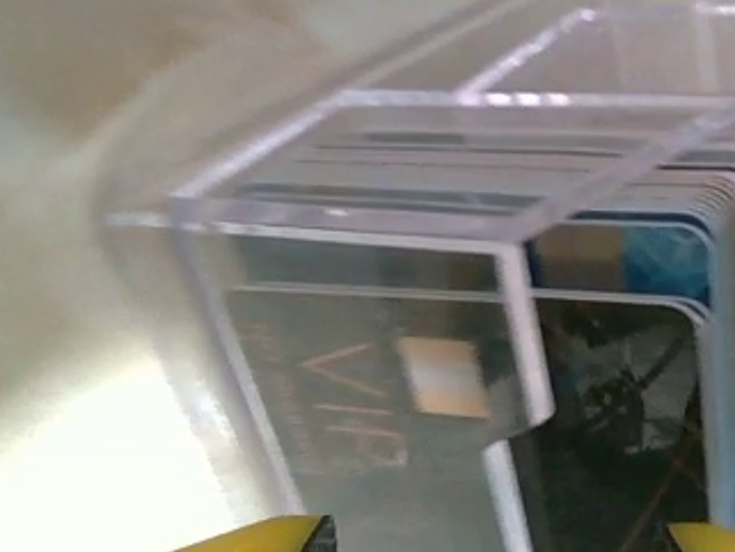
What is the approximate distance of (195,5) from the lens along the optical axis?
0.10 metres

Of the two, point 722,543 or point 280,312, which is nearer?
point 722,543

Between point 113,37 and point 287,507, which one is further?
point 287,507

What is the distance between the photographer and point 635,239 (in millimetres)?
84

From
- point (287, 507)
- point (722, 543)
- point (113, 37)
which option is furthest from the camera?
point (287, 507)

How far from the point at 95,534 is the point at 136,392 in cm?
1.9

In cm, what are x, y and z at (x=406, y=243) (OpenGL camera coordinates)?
(0.4, 0.3, -8.9)

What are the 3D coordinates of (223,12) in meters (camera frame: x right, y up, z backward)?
(-0.017, 0.031, -0.108)

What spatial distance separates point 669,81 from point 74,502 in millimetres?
87

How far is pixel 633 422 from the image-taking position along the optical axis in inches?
3.67

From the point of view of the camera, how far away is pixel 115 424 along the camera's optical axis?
0.376ft

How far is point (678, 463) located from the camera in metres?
0.09

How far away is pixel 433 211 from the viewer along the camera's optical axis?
9.0 centimetres

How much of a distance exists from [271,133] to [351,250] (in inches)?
1.00

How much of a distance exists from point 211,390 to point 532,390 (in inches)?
1.81

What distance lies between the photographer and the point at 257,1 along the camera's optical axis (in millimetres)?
110

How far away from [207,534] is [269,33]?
0.07 m

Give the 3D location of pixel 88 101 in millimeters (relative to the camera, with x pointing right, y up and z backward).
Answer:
(-30, 19, -101)

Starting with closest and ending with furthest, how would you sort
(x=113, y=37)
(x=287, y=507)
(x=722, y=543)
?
1. (x=722, y=543)
2. (x=113, y=37)
3. (x=287, y=507)

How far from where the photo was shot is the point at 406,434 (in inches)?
4.20

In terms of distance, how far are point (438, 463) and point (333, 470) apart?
0.02m

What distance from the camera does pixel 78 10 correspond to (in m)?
0.10

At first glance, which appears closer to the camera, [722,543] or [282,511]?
[722,543]
